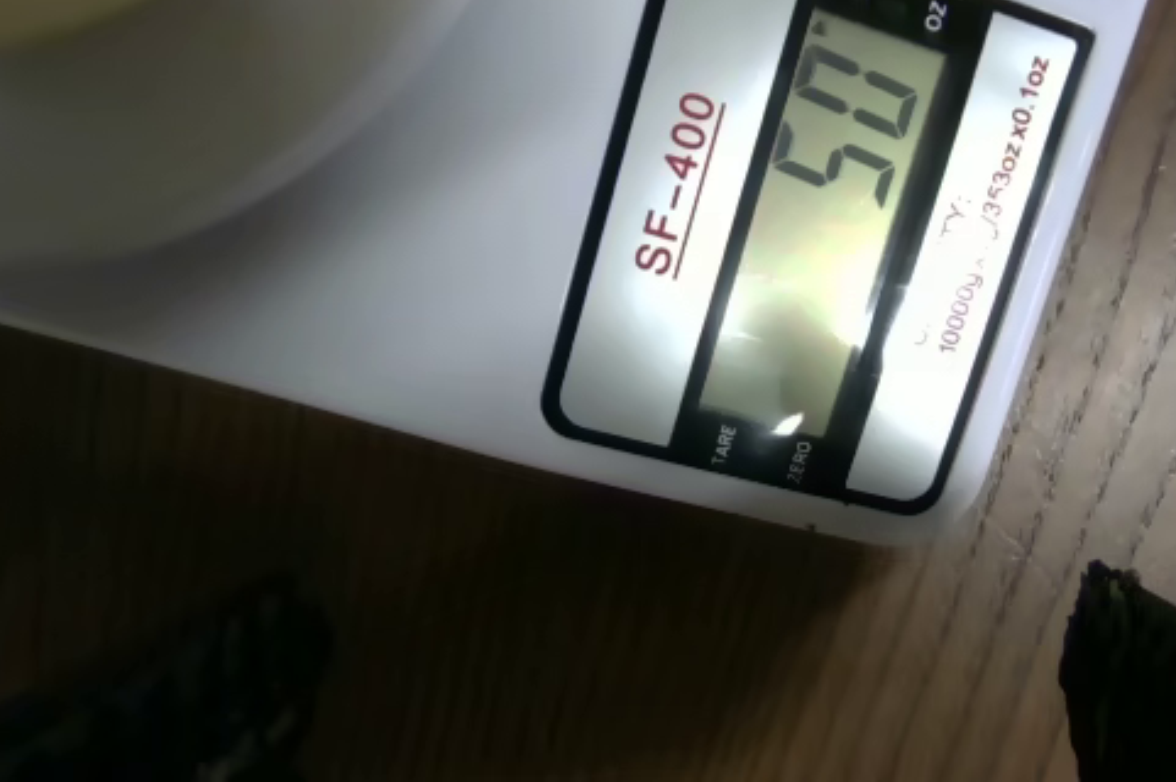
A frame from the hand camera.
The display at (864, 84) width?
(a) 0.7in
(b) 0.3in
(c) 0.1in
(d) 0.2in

(a)

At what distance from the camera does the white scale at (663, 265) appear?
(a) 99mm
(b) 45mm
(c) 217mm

(a)

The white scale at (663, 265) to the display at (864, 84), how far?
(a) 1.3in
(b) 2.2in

(a)

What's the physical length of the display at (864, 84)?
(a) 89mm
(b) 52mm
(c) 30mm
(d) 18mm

(b)

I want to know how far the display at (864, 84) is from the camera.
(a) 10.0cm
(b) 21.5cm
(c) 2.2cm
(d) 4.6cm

(a)

